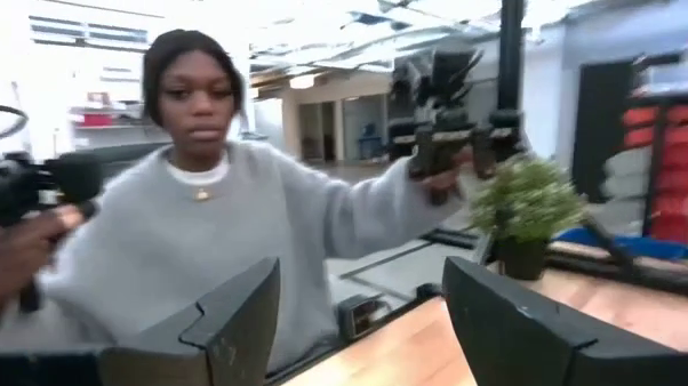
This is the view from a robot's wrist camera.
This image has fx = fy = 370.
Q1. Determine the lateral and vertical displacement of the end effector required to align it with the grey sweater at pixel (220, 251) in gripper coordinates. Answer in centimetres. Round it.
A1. 16 to the left, 18 down

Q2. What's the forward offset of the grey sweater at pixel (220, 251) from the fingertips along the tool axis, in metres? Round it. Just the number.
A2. 0.37

